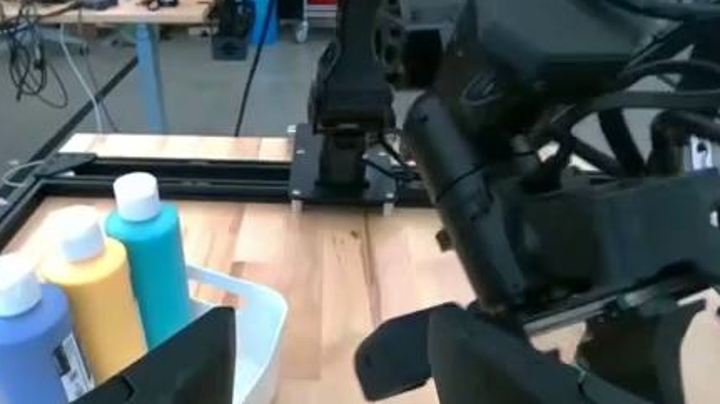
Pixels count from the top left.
Suppose the camera faces due south. Is the white cap at (5,277) on the east or west side of the teal bottle at (142,226)?
Answer: east
If I put my fingers on the right side of the teal bottle at (142,226), from the camera's view, are they between the teal bottle at (142,226) and the white cap at (5,277)?
Answer: no
If I slice the image with a vertical cut through the gripper, which piece, right or left, would not contain the yellow bottle at (87,267)?
Answer: right
